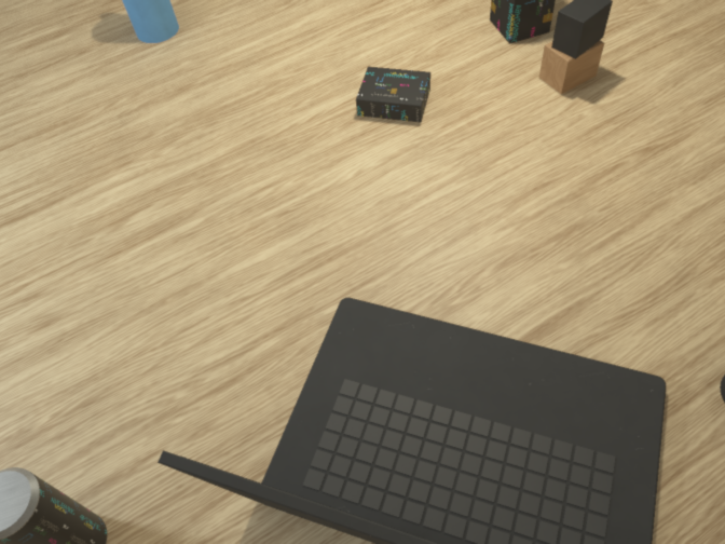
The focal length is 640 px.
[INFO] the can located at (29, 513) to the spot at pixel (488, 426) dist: 39 cm
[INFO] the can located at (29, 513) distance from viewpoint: 47 cm
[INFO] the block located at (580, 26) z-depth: 80 cm
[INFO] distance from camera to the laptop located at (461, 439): 60 cm
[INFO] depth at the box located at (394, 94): 86 cm
